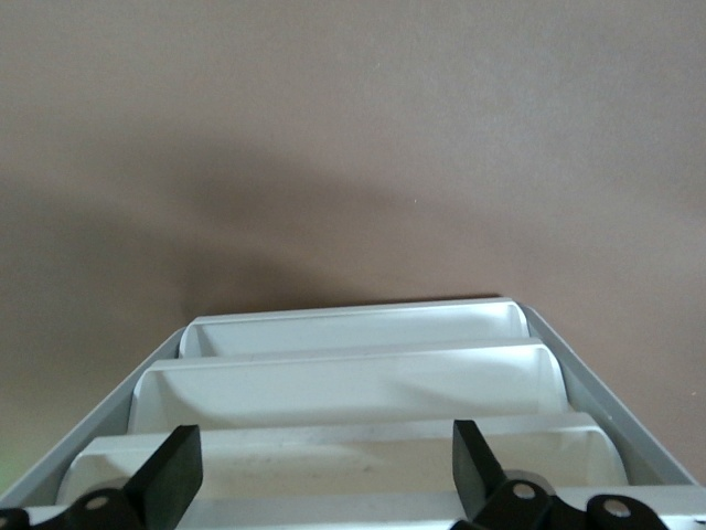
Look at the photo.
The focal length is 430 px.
Need the farther of the spot at pixel column 554, row 475 and the spot at pixel column 481, row 232 from the camera.

The spot at pixel column 481, row 232.

Can you tell how far the spot at pixel column 376, row 176 is from the camera? (in cm)

Approx. 31.0 centimetres.

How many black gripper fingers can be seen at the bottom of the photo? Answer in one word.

Two

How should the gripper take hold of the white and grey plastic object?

Grip it gently by one of its thin edges, without squeezing hard enough to bend the plastic.

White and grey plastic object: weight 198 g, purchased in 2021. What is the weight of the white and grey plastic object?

198 g

I'm trying to figure out if the spot at pixel column 620, row 356 or the spot at pixel column 106, row 473 is closer to the camera. Which?

The spot at pixel column 106, row 473.

Depth estimate for the spot @ column 342, row 441, please. (in cm)

Approx. 19.8 centimetres.

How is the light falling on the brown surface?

The light is dim and uneven, with a soft dark shadow on the left side of the surface.

